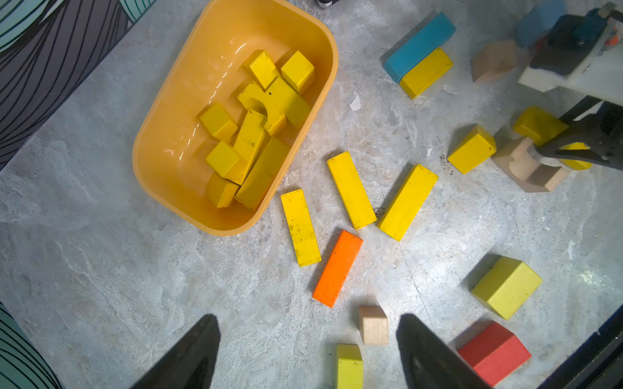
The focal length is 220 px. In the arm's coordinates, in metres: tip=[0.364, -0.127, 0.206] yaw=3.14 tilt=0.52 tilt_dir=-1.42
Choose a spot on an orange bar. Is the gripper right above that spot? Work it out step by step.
Orange bar: pixel (349, 243)
Spot straight below the gripper: (321, 245)
Error right in the picture ≈ 0.036 m
Error up in the picture ≈ 0.004 m
Picture right, in the arm's axes = (cos(yaw), sin(yaw)) = (cos(3.14), sin(3.14)) = (-1.000, 0.002)
Picture up, in the arm's axes = (-sin(yaw), cos(yaw)) = (-0.002, -1.000)
Move = error right * picture right + error up * picture up = 0.036 * (-1.000, 0.002) + 0.004 * (-0.002, -1.000) = (-0.036, -0.004) m
Target = tip + move = (0.364, -0.127) + (-0.036, -0.004) = (0.328, -0.131) m
Distance to move = sqrt((-0.036)^2 + (-0.004)^2) = 0.036 m
Lined up (within 0.02 m)? 0.036 >= 0.02, so no
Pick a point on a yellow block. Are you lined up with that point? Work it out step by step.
Yellow block: pixel (293, 200)
Spot straight below the gripper: (321, 245)
Error right in the picture ≈ -0.034 m
Error up in the picture ≈ 0.056 m
Picture right, in the arm's axes = (cos(yaw), sin(yaw)) = (cos(3.14), sin(3.14)) = (-1.000, 0.002)
Picture up, in the arm's axes = (-sin(yaw), cos(yaw)) = (-0.002, -1.000)
Move = error right * picture right + error up * picture up = -0.034 * (-1.000, 0.002) + 0.056 * (-0.002, -1.000) = (0.034, -0.056) m
Target = tip + move = (0.364, -0.127) + (0.034, -0.056) = (0.398, -0.183) m
Distance to move = sqrt(0.034^2 + (-0.056)^2) = 0.066 m
Lined up (within 0.02 m)? 0.066 >= 0.02, so no
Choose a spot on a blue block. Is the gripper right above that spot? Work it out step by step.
Blue block: pixel (433, 35)
Spot straight below the gripper: (321, 245)
Error right in the picture ≈ 0.145 m
Error up in the picture ≈ 0.249 m
Picture right, in the arm's axes = (cos(yaw), sin(yaw)) = (cos(3.14), sin(3.14)) = (-1.000, 0.002)
Picture up, in the arm's axes = (-sin(yaw), cos(yaw)) = (-0.002, -1.000)
Move = error right * picture right + error up * picture up = 0.145 * (-1.000, 0.002) + 0.249 * (-0.002, -1.000) = (-0.145, -0.249) m
Target = tip + move = (0.364, -0.127) + (-0.145, -0.249) = (0.219, -0.376) m
Distance to move = sqrt((-0.145)^2 + (-0.249)^2) = 0.288 m
Lined up (within 0.02 m)? 0.288 >= 0.02, so no
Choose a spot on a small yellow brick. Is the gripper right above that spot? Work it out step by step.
Small yellow brick: pixel (477, 147)
Spot straight below the gripper: (321, 245)
Error right in the picture ≈ 0.187 m
Error up in the picture ≈ 0.112 m
Picture right, in the arm's axes = (cos(yaw), sin(yaw)) = (cos(3.14), sin(3.14)) = (-1.000, 0.002)
Picture up, in the arm's axes = (-sin(yaw), cos(yaw)) = (-0.002, -1.000)
Move = error right * picture right + error up * picture up = 0.187 * (-1.000, 0.002) + 0.112 * (-0.002, -1.000) = (-0.187, -0.112) m
Target = tip + move = (0.364, -0.127) + (-0.187, -0.112) = (0.177, -0.239) m
Distance to move = sqrt((-0.187)^2 + (-0.112)^2) = 0.218 m
Lined up (within 0.02 m)? 0.218 >= 0.02, so no
